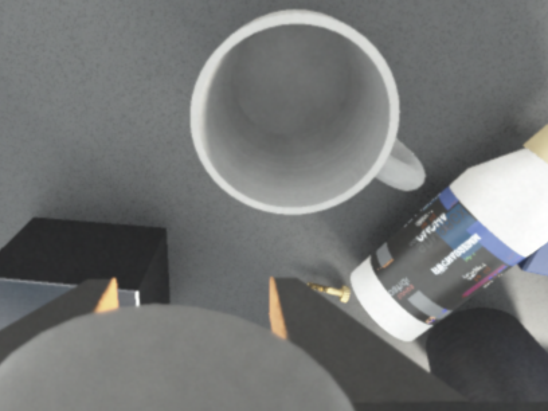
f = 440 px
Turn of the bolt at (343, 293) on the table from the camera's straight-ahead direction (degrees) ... 78
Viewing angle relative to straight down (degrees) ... 28
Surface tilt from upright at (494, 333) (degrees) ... 7
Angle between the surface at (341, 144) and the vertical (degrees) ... 5
